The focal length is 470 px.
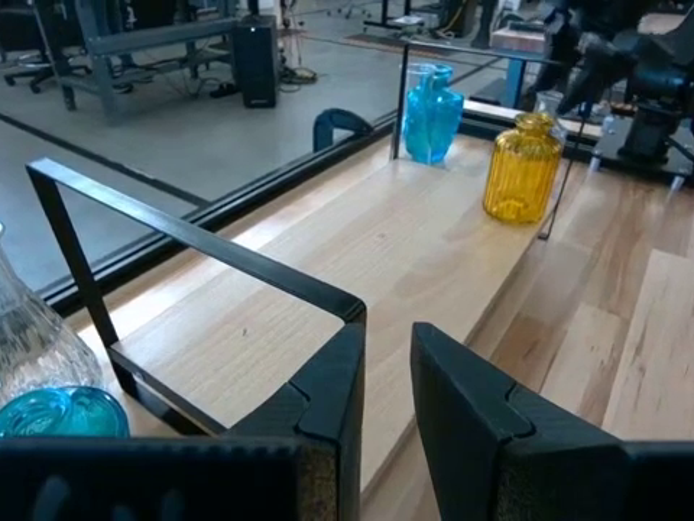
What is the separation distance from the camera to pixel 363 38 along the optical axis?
19.439 feet

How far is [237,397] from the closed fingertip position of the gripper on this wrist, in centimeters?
20.1

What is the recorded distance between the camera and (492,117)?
0.818m

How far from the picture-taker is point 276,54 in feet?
11.635

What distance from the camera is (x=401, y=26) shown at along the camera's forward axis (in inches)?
243.54

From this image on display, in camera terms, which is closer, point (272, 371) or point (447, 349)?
point (447, 349)

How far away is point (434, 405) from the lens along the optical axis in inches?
3.31

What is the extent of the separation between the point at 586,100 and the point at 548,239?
6.45 inches

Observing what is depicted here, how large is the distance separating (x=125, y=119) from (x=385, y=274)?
3598 mm

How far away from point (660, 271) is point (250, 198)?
45.4 cm

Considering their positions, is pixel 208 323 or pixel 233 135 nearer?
pixel 208 323

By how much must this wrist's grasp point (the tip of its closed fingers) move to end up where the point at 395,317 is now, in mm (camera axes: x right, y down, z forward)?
(25, 22, 237)

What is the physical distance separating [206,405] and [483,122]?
0.694 m

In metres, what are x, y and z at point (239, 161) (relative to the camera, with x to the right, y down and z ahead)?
(-0.654, -0.601, 2.854)

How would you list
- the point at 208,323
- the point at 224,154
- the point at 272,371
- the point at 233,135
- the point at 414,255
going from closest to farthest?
the point at 272,371, the point at 208,323, the point at 414,255, the point at 224,154, the point at 233,135

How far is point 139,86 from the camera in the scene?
4031 mm

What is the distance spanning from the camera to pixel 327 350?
0.288 ft

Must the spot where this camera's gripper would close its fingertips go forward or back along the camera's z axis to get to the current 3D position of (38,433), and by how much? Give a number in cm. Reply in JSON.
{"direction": "forward", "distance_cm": 10.1}

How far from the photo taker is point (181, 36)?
134.78 inches

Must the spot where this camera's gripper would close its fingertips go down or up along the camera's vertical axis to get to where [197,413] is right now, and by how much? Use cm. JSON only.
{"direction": "down", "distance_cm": 7.0}

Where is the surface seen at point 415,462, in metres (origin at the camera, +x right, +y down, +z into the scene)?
(0.044, 0.130, 0.298)

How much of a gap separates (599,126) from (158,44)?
3406 mm

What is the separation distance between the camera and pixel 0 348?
26.2 centimetres

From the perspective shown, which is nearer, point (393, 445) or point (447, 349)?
point (447, 349)

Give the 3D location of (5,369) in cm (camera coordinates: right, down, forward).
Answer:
(-19.6, 6.3, 26.6)

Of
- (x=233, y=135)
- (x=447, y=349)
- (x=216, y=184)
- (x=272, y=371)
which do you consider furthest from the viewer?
(x=233, y=135)

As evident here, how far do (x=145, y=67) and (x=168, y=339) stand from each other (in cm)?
397.0
